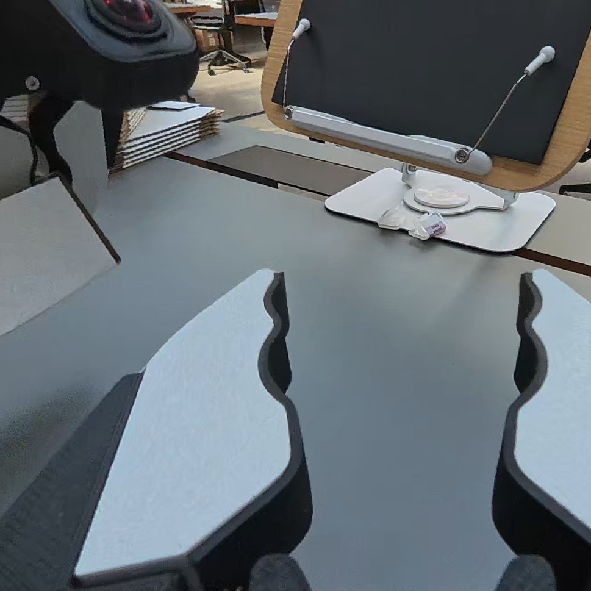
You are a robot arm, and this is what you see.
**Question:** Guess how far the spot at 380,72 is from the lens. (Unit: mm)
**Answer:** About 415 mm from the camera.

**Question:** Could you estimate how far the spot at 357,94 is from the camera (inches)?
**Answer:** The depth is 17.0 in.

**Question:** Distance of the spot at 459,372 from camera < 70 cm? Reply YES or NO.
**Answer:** YES

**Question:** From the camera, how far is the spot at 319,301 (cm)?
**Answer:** About 39.1 cm from the camera.

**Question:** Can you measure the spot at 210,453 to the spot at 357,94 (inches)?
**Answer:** Approximately 16.2 in.

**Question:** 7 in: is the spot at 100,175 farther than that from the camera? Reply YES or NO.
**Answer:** YES

